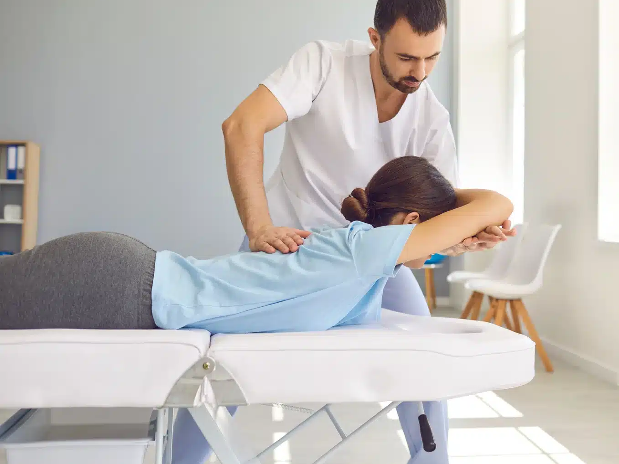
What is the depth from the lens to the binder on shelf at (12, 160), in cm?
512.9
